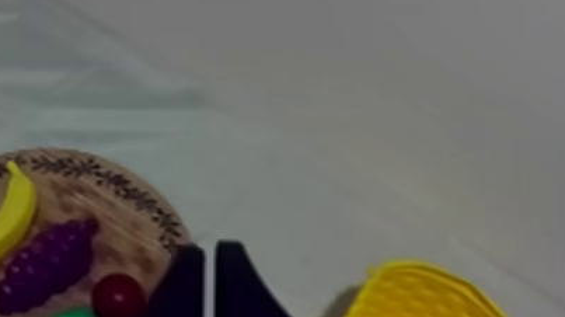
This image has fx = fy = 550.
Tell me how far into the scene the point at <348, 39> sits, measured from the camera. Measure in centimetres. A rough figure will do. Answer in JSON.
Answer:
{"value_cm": 57}
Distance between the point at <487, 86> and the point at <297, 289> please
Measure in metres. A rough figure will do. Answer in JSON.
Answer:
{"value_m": 0.28}
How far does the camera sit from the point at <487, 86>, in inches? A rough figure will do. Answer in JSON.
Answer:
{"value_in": 21}
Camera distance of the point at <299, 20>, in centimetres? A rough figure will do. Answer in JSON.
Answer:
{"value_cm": 59}
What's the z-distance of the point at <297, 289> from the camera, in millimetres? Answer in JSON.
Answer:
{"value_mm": 547}
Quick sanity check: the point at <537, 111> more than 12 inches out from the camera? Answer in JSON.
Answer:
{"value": true}
